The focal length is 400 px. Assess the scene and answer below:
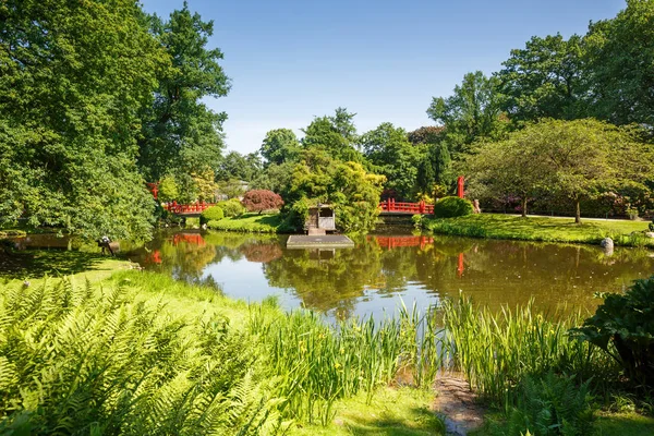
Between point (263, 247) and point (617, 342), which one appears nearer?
point (617, 342)

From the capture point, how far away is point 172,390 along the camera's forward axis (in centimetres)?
224

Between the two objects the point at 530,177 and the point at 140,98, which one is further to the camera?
the point at 530,177

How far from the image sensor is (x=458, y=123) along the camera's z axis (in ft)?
115

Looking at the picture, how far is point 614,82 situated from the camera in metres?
22.2

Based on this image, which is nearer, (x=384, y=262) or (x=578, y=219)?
(x=384, y=262)

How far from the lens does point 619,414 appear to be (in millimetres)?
3533

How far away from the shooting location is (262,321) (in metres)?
4.62

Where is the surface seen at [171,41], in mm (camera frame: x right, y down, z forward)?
(-7568, -8578, 19562)

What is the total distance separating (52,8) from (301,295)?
28.8ft

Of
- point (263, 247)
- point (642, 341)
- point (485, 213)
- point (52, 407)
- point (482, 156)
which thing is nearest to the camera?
point (52, 407)

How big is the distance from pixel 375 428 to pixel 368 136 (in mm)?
35302

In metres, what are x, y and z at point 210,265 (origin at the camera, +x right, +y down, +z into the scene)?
(-4.29, 1.75, 14.84)

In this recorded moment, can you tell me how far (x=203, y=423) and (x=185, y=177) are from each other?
21.9 m

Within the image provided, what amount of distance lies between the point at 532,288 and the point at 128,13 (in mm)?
14248

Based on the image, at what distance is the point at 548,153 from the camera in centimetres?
2014

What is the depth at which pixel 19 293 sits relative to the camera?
11.1 ft

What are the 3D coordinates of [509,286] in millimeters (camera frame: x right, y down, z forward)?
(4921, 1836, 10820)

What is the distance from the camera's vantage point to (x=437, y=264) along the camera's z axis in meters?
14.4

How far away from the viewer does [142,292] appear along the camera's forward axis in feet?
23.7

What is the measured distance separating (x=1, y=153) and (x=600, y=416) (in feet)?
32.4

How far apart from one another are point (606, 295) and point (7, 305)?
211 inches

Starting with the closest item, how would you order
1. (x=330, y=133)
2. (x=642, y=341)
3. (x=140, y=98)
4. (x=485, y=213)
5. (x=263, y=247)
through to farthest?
(x=642, y=341) → (x=140, y=98) → (x=263, y=247) → (x=485, y=213) → (x=330, y=133)
